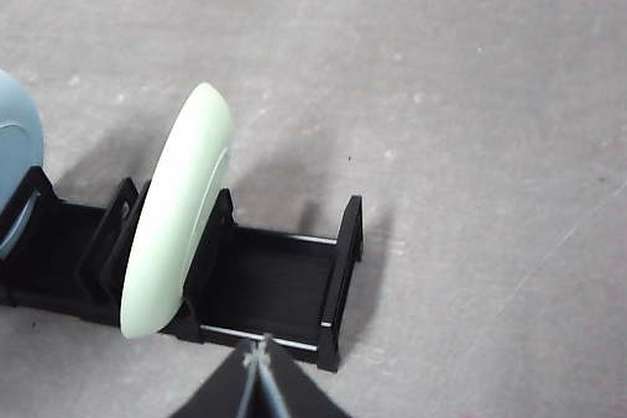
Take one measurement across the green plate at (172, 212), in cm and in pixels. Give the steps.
Actual size ≈ 17.9 cm
Edge pixels: (133, 338), (218, 91)
Size in pixels = √((218 − 133)² + (338 − 91)²) = 261 px
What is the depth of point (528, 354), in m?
0.425
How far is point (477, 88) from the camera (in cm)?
59.1
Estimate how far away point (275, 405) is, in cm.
9.8
